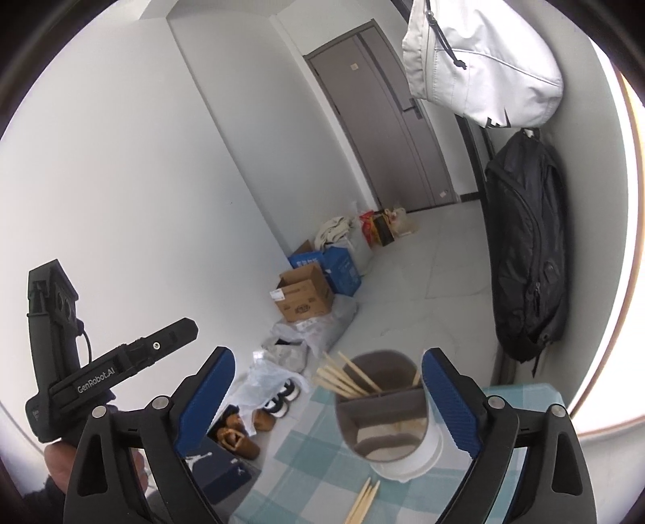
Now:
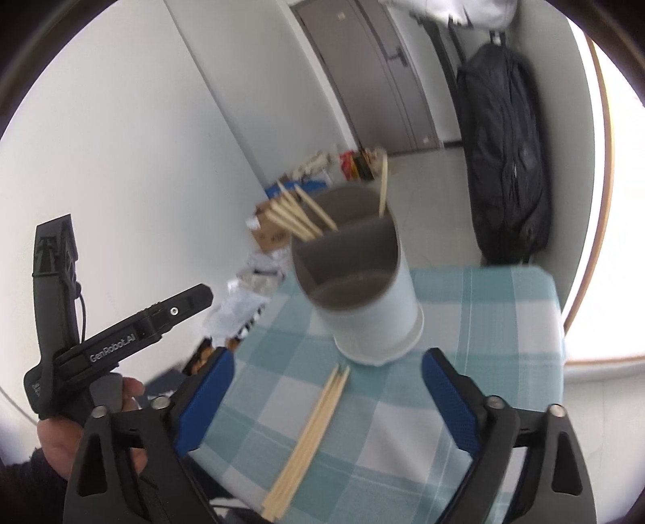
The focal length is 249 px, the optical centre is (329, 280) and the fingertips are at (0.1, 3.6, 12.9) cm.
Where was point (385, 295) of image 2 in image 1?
[414, 440]
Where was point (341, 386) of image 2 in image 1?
[373, 494]
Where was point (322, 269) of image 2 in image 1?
[361, 419]
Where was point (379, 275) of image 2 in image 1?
[411, 434]
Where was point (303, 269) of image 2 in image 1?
[345, 417]
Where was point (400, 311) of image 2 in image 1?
[423, 442]
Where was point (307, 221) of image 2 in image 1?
[349, 381]
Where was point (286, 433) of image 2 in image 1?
out of view
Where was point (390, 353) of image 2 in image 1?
[413, 474]
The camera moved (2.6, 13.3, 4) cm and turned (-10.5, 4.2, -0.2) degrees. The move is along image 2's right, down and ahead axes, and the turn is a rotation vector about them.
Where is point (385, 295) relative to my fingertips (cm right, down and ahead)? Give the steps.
Match in image 1: (414, 440)
Lens distortion: too large to triangulate
Depth ≈ 20.9 cm
Right of the camera = (x − centre x) × depth / focal length = (385 − 329) × 20.9 / 249 = 4.7 cm
Down from the camera = (y − centre y) × depth / focal length = (295 − 280) × 20.9 / 249 = 1.3 cm
Offset = (right, down, depth) − fingertips = (4.7, 1.3, 20.9) − (0.1, 3.6, 12.9) = (4.6, -2.3, 8.0) cm
If I closed now, would that point be between the fingertips? no
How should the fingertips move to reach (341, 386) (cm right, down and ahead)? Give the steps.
Match in image 1: (373, 494)
Lens distortion: too large to triangulate
Depth ≈ 26.3 cm
Right of the camera ≈ 1.3 cm
Down from the camera ≈ 12.0 cm
Offset = (right, down, depth) − fingertips = (1.3, 12.0, 26.3) − (0.1, 3.6, 12.9) = (1.2, 8.4, 13.4) cm
If I closed now, would that point be between the fingertips? no
